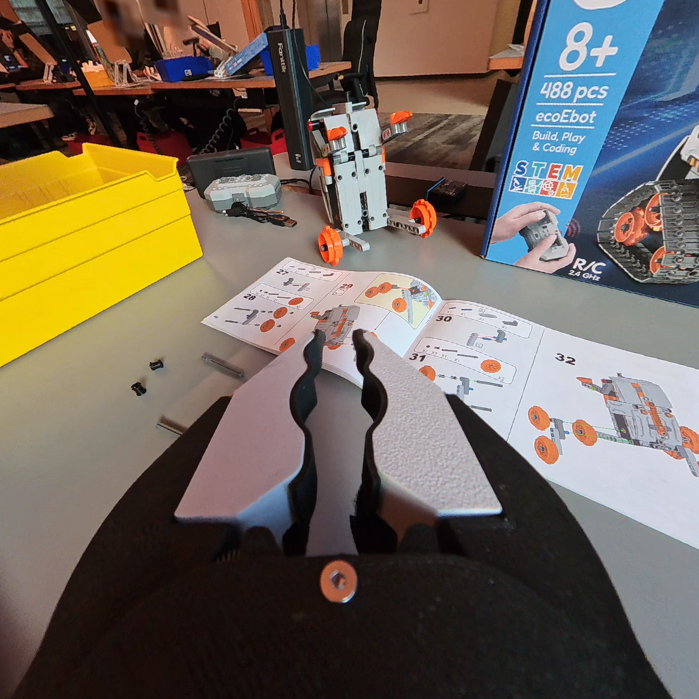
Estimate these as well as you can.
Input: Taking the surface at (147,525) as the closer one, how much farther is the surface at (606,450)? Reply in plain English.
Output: About 12.0 cm further away.
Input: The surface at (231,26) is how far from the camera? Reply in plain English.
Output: The camera is 476.8 cm from the surface at (231,26).
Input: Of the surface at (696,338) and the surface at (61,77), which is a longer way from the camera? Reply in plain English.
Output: The surface at (61,77), by depth.
